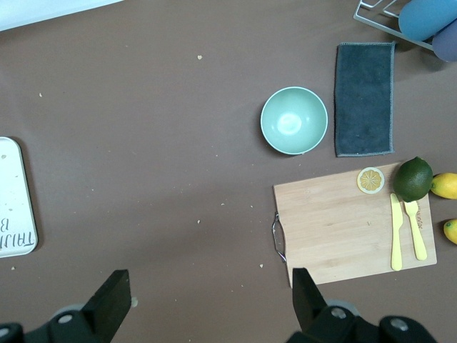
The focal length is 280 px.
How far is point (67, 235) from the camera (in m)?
0.619
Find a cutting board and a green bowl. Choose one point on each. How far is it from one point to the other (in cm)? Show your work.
Cutting board: pixel (337, 226), depth ≈ 59.9 cm
Green bowl: pixel (294, 119), depth ≈ 58.3 cm
Difference across the image ≈ 25.0 cm
Depth difference = 59.9 - 58.3 = 1.6 cm
Total distance = √(difference across the image² + depth difference²) = √(25.0² + 1.6²) = 25.1 cm
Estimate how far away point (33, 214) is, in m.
0.615
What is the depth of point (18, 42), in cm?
58.8
